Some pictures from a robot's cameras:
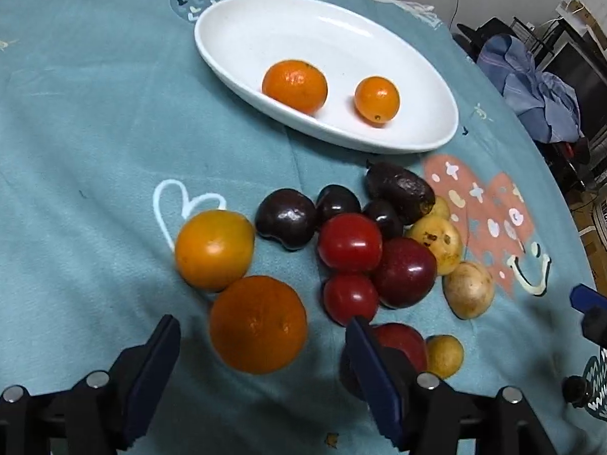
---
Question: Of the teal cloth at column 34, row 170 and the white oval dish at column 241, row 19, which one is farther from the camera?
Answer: the white oval dish

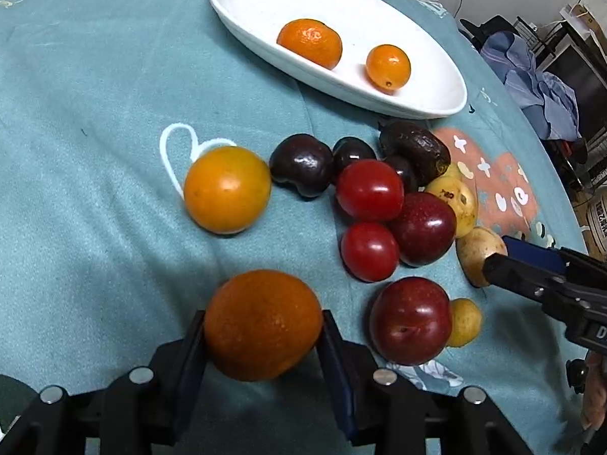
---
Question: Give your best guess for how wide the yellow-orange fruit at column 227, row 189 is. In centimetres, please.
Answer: 3.6 cm

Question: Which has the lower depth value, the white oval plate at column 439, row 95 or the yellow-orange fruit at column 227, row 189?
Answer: the yellow-orange fruit

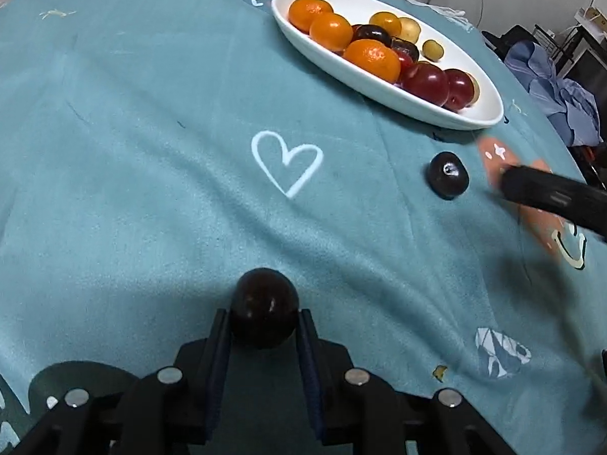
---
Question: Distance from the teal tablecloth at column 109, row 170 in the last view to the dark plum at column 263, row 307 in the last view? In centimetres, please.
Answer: 10.8 cm

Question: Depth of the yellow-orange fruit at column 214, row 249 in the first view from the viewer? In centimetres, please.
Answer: 13.4 cm

